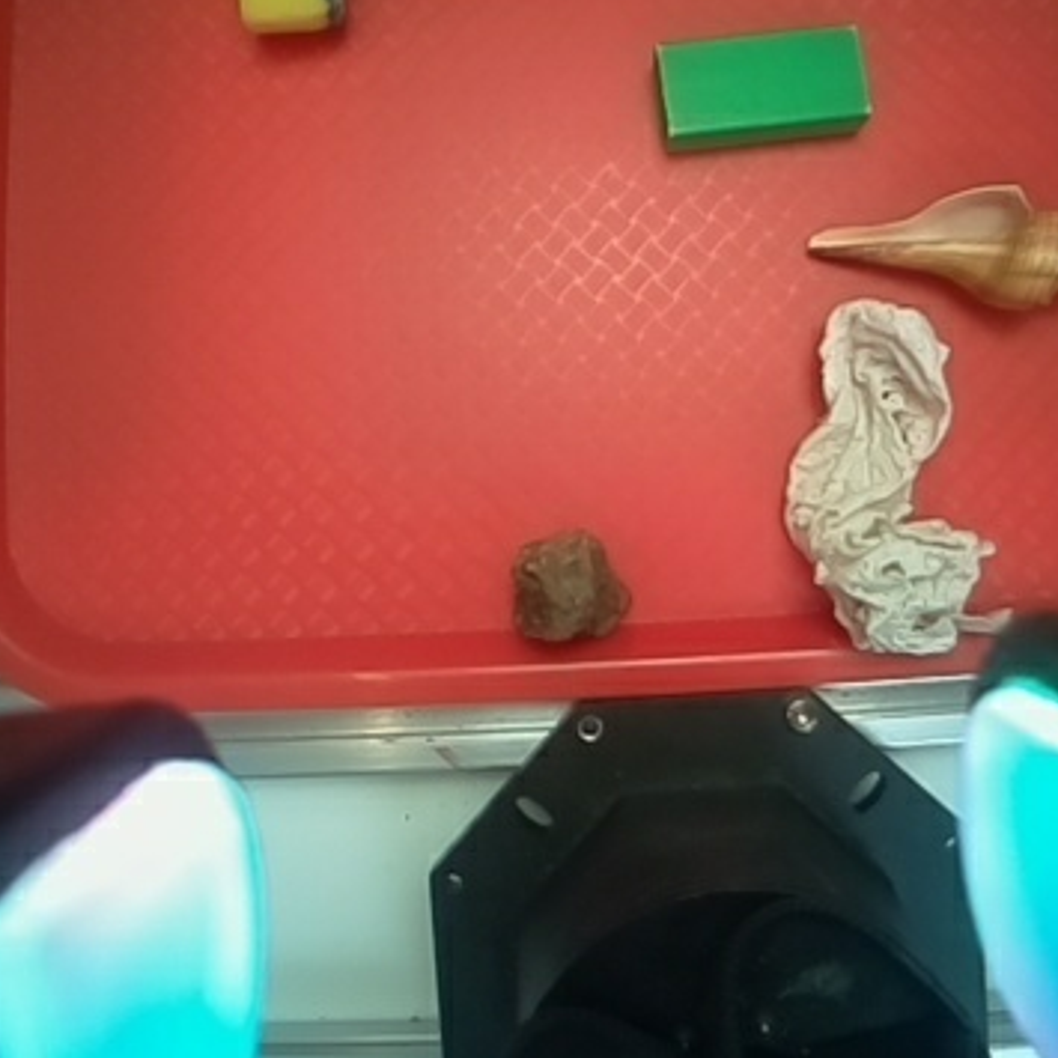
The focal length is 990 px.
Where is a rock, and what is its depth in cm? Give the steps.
Location: (567, 582)
Edges: (572, 531), (572, 639)
Apparent size = 639 - 531 = 108 px
Actual size ≈ 2.9 cm
Depth = focal length · actual size / apparent size = 990 · 2.9 / 108 = 26.6 cm
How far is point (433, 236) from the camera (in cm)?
30.4
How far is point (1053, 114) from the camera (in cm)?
31.2
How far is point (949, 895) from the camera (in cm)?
26.5
